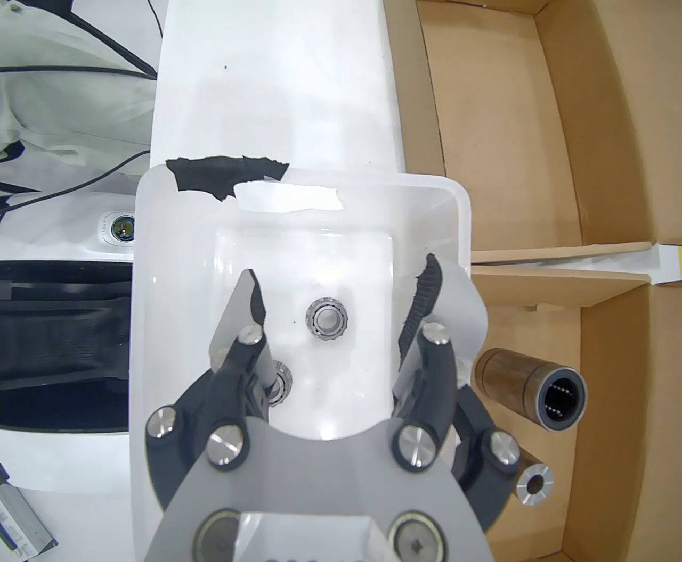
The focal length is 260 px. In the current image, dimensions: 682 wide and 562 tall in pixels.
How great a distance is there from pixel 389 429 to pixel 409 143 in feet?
0.792

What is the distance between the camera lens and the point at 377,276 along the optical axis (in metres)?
0.244

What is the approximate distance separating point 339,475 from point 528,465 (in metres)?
0.242

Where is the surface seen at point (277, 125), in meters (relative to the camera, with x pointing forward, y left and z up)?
(0.246, 0.055, 0.142)

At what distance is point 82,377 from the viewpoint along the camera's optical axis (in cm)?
47.0

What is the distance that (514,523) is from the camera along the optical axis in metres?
0.237

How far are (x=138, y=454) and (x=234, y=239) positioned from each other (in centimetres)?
16.6

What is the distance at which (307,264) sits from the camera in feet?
0.782

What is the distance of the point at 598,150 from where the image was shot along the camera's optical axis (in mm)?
240

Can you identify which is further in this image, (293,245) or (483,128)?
(483,128)

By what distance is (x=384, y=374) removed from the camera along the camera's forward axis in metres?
0.238

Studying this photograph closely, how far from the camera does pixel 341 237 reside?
0.799ft

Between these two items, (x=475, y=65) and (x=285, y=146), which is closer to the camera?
(x=285, y=146)

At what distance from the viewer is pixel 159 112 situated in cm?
23.5

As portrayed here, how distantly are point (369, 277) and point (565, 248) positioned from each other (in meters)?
0.160

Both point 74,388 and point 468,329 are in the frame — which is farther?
point 74,388

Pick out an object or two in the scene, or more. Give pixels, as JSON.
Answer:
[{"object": "clear bin", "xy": [399, 178]}]

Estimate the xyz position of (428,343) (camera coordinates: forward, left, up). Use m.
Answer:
(0.082, -0.031, -0.024)
